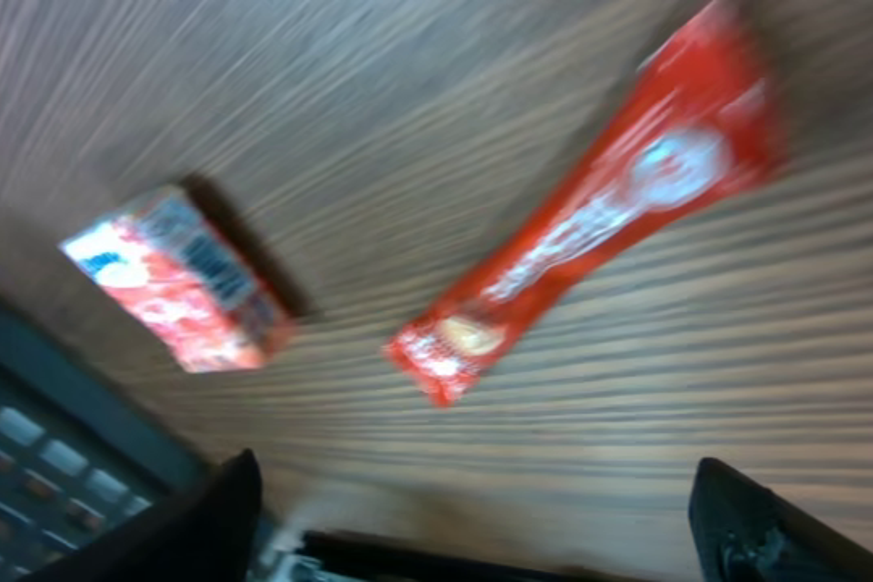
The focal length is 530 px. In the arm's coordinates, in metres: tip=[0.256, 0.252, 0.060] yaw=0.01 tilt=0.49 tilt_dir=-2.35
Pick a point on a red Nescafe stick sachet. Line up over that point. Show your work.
Red Nescafe stick sachet: at (602, 201)
Spot straight below the gripper: (557, 279)
Offset right in the picture ~ 0.007 m
Offset up in the picture ~ 0.026 m
Picture right, in the arm's axes = (cos(yaw), sin(yaw)) = (cos(0.01), sin(0.01)) = (1.000, 0.010)
Picture up, in the arm's axes = (-sin(yaw), cos(yaw)) = (-0.010, 1.000)
Move = offset right * picture right + offset up * picture up = 0.007 * (1.000, 0.010) + 0.026 * (-0.010, 1.000) = (0.007, 0.026) m
Target = tip + move = (0.256, 0.252) + (0.007, 0.026) = (0.263, 0.278) m
Length of the move = sqrt(0.007**2 + 0.026**2) = 0.027 m
Lined up before moving (within 0.02 m)? 0.027 >= 0.02, so no
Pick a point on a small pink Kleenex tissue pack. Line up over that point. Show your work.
Small pink Kleenex tissue pack: at (181, 275)
Spot straight below the gripper: (557, 279)
Offset right in the picture ~ -0.127 m
Offset up in the picture ~ -0.032 m
Picture right, in the arm's axes = (cos(yaw), sin(yaw)) = (cos(0.01), sin(0.01)) = (1.000, 0.010)
Picture up, in the arm's axes = (-sin(yaw), cos(yaw)) = (-0.010, 1.000)
Move = offset right * picture right + offset up * picture up = -0.127 * (1.000, 0.010) + (-0.032) * (-0.010, 1.000) = (-0.127, -0.033) m
Target = tip + move = (0.256, 0.252) + (-0.127, -0.033) = (0.129, 0.219) m
Length of the move = sqrt((-0.127)**2 + (-0.033)**2) = 0.131 m
Lined up before moving (within 0.02 m)? 0.131 >= 0.02, so no
